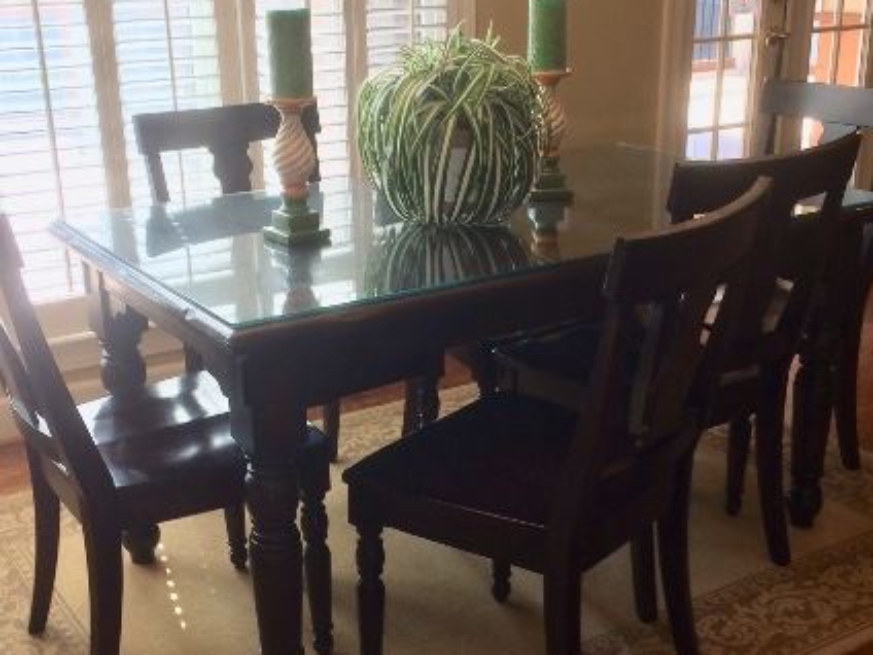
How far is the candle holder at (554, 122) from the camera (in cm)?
243.2
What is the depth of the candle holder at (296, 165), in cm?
209.0
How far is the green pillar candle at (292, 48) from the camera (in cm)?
199.2
